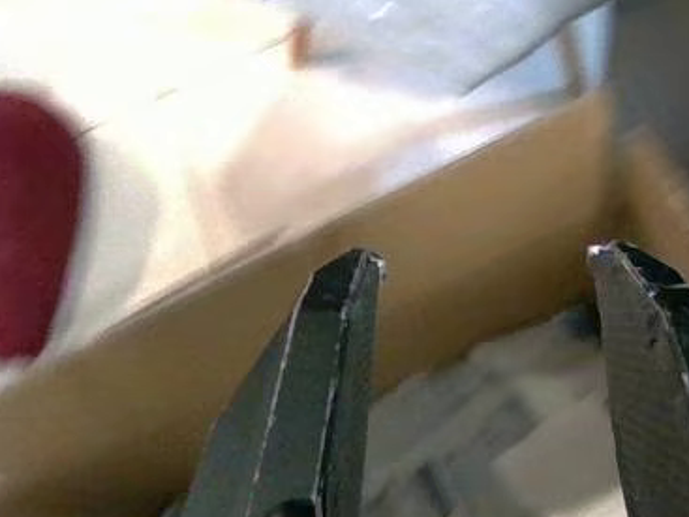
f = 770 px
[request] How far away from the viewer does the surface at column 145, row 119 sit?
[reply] 1.001 m
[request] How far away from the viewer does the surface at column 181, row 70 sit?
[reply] 1.022 m
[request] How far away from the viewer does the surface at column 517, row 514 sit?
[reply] 0.568 m
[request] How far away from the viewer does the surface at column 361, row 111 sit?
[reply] 0.941 m
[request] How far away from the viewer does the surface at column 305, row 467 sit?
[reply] 0.071 m
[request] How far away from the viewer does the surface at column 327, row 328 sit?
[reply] 0.087 m
